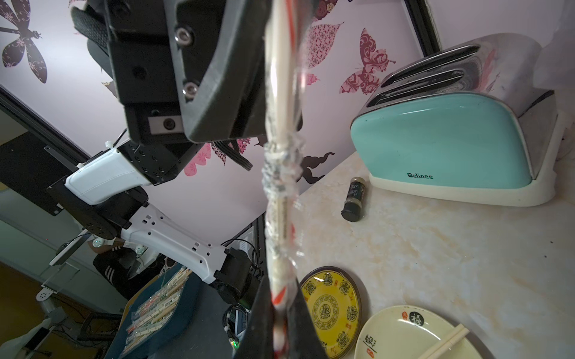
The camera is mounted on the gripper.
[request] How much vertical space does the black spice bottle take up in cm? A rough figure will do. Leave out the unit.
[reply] 4
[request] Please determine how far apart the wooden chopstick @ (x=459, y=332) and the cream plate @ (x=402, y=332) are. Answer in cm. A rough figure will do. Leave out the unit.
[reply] 7
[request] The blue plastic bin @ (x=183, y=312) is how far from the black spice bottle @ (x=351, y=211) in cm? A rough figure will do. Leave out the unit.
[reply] 56
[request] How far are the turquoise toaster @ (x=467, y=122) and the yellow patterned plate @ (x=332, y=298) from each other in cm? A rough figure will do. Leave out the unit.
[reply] 34
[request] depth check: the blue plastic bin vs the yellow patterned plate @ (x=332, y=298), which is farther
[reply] blue plastic bin
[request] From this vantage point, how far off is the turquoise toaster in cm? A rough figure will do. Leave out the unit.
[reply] 27
